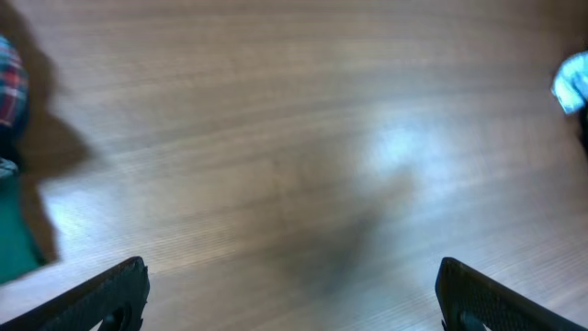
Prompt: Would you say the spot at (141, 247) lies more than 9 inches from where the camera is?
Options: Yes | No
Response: Yes

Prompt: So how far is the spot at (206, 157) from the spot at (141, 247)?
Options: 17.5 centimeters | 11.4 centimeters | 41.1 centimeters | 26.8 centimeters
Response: 11.4 centimeters

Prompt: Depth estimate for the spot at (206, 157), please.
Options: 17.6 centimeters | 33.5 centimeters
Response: 33.5 centimeters

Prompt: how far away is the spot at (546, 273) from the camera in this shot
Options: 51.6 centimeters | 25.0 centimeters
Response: 51.6 centimeters

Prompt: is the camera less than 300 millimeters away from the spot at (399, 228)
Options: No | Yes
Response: No

